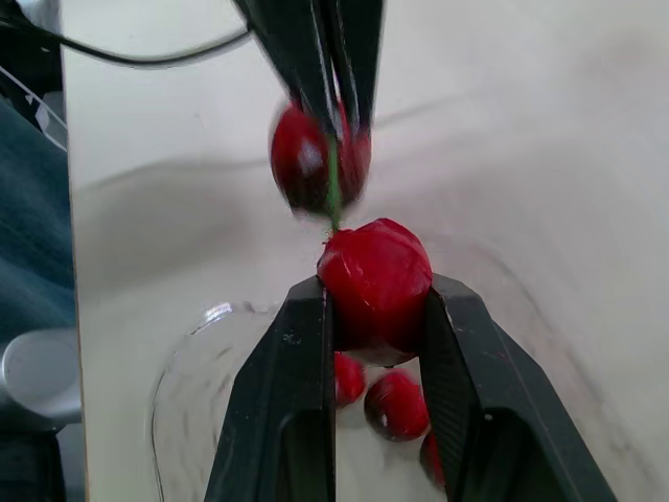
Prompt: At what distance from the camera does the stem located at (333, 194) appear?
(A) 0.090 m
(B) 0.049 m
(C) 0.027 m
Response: (A)

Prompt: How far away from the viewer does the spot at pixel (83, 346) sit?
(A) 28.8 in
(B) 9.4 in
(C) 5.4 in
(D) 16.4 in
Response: (B)

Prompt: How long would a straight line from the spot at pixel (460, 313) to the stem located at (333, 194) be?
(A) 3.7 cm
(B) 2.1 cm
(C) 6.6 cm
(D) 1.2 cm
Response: (A)

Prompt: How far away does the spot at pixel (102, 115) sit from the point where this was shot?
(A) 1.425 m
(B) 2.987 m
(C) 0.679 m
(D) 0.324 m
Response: (D)

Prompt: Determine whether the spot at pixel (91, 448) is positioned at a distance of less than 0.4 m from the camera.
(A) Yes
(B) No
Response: (A)

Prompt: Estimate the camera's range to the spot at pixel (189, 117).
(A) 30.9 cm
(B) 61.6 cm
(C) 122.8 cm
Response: (A)

